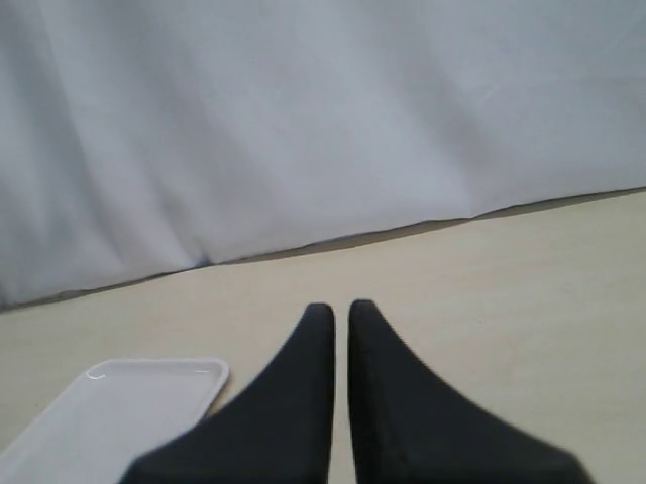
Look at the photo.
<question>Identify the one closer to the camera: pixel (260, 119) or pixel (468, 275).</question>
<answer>pixel (468, 275)</answer>
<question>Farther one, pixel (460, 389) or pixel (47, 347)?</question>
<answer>pixel (47, 347)</answer>
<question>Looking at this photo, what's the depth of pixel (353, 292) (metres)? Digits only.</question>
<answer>0.595</answer>
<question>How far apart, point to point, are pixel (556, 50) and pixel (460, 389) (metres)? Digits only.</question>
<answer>0.431</answer>
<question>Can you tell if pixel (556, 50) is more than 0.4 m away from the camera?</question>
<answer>Yes</answer>
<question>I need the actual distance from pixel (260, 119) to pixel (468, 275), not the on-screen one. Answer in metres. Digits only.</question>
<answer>0.336</answer>
